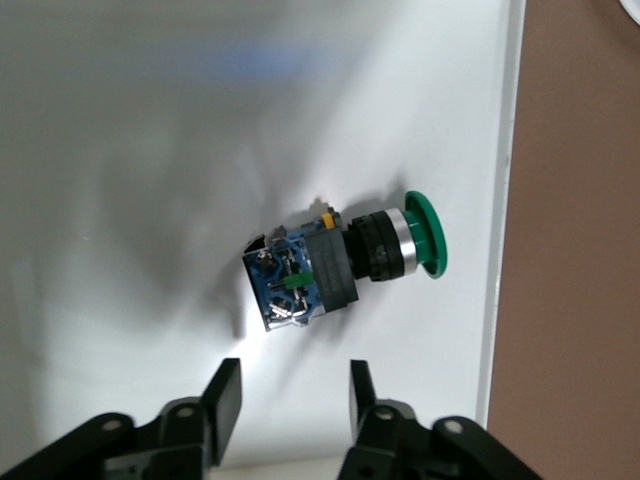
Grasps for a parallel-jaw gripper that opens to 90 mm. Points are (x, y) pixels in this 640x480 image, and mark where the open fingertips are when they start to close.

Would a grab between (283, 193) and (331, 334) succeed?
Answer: Yes

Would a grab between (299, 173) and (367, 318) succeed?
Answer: Yes

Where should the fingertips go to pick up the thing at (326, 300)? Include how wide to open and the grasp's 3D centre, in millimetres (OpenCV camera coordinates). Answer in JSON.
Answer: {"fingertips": [[271, 200], [392, 297]], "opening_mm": 87, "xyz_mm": [7, 5, 210]}

